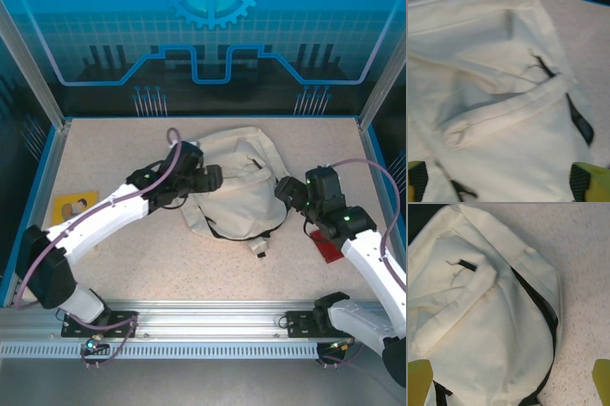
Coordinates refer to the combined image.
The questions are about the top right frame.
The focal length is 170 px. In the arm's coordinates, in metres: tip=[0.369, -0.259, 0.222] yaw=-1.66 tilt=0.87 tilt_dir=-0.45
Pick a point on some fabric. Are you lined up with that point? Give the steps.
Fabric: pixel (499, 134)
Where the gripper would land if it went straight down: (451, 167)
Error right in the image ≈ 0.066 m
Error up in the image ≈ 0.049 m
Image right, in the arm's axes = (cos(yaw), sin(yaw)) = (cos(-1.66), sin(-1.66)) = (-0.089, -0.996)
Image up, in the arm's axes = (-sin(yaw), cos(yaw)) = (0.996, -0.089)
Move = error right * image right + error up * image up = 0.066 * (-0.089, -0.996) + 0.049 * (0.996, -0.089) = (0.043, -0.070) m
Goal = tip + move = (0.369, -0.259) + (0.043, -0.070) = (0.412, -0.329) m
Distance to move = sqrt(0.043^2 + (-0.070)^2) = 0.082 m
Lined up (within 0.02 m)? 0.082 >= 0.02, so no
